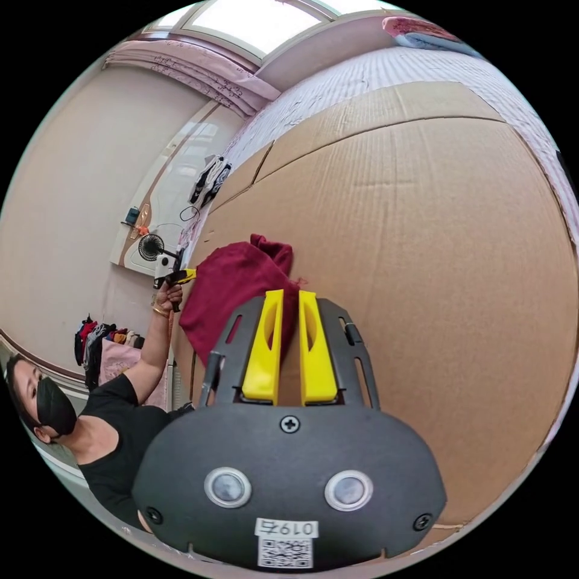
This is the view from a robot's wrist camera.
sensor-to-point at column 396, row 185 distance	21.6 centimeters
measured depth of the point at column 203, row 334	55.6 centimeters
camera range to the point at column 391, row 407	15.5 centimeters
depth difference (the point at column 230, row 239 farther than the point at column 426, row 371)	50.8 centimeters
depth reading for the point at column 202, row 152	171.9 centimeters
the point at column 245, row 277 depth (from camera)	43.0 centimeters
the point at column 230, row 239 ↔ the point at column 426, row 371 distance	71.6 centimeters
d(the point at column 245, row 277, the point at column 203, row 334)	30.1 centimeters
